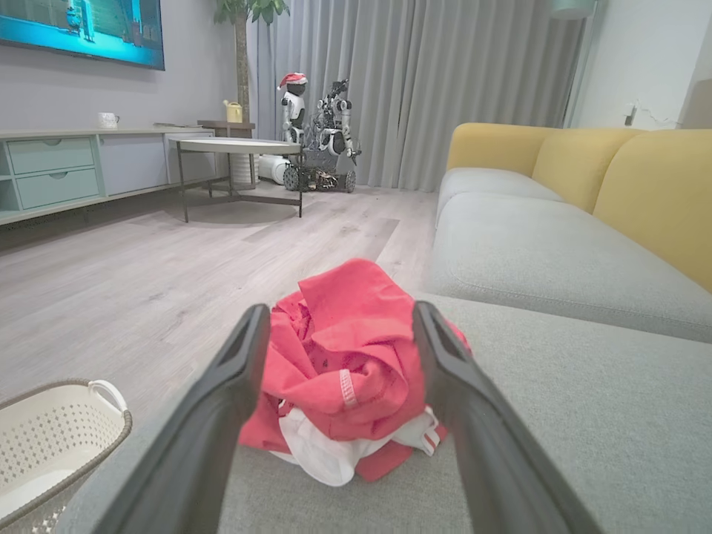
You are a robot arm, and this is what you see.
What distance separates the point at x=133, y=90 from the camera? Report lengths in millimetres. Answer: 2336 millimetres
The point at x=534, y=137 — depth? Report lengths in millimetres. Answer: 2659 millimetres
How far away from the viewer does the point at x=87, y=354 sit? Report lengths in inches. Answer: 36.2 inches
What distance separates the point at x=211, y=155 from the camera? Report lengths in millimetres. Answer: 2708 millimetres
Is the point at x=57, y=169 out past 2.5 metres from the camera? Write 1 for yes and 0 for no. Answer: 0
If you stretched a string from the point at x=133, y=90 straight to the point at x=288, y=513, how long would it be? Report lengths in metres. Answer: 2.871 metres
